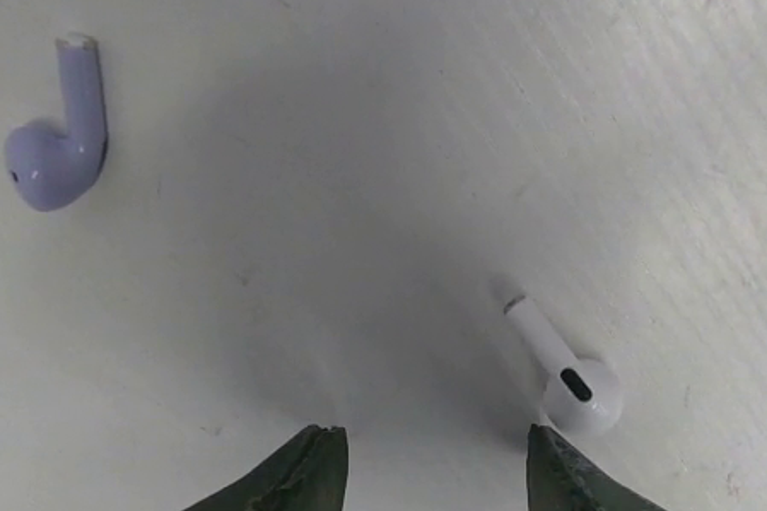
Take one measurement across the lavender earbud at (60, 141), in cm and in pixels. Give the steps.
Actual span ~ 2.9 cm
Edge pixels: (29, 203), (100, 65)
Span in the image = sqrt((100 - 29)**2 + (203 - 65)**2) = 155 px
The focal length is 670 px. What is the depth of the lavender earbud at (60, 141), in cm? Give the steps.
Distance = focal length * actual span / span in the image = 670 * 2.9 / 155 = 12.5 cm
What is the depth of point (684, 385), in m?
0.141
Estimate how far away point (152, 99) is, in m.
0.123
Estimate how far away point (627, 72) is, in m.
0.112
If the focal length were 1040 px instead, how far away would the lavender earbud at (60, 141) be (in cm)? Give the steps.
Distance = focal length * actual span / span in the image = 1040 * 2.9 / 155 = 19.5 cm
